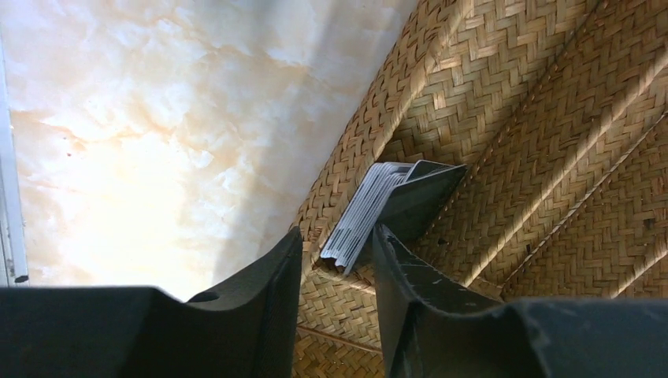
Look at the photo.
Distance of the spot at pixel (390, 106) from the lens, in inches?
About 6.0 in
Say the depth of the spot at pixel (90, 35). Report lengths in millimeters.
About 168 mm
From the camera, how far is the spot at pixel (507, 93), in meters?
About 0.195 m
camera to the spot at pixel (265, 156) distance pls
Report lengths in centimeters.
About 20.5 cm
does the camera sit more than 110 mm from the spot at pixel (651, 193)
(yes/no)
Yes
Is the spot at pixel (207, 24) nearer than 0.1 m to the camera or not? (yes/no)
No
